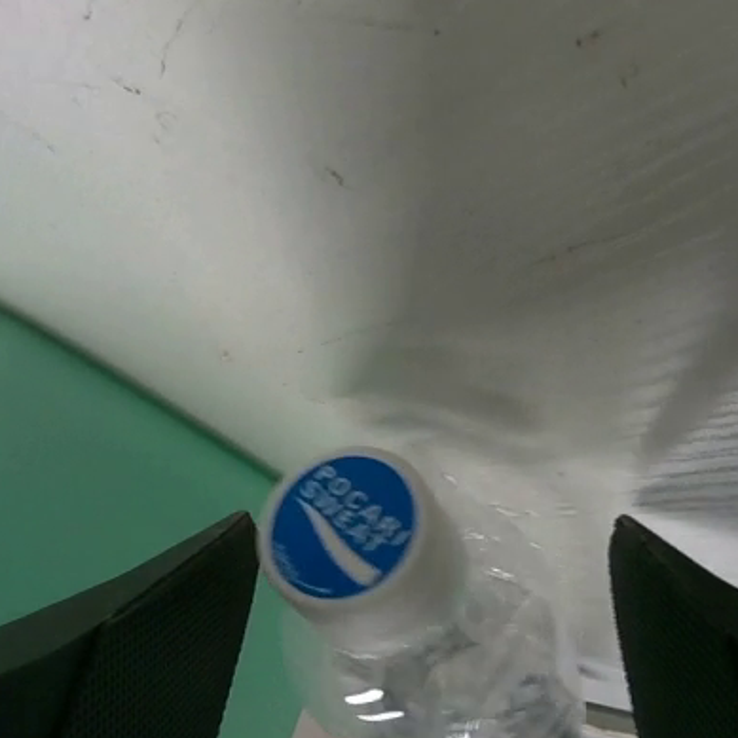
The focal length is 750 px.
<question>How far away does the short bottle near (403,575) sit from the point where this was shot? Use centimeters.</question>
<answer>About 10.9 cm.</answer>
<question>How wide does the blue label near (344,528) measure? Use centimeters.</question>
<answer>About 2.3 cm.</answer>
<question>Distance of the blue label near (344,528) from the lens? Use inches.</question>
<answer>About 4.4 in.</answer>
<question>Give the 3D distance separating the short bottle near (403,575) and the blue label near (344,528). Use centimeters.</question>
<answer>About 1.2 cm.</answer>
